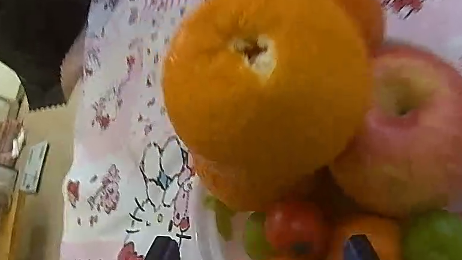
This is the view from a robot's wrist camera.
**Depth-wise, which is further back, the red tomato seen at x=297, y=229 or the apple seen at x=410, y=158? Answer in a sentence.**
The red tomato is deeper.

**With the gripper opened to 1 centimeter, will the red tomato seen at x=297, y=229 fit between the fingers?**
no

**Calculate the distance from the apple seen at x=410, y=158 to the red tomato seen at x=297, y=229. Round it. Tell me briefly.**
Estimated: 6 centimeters.

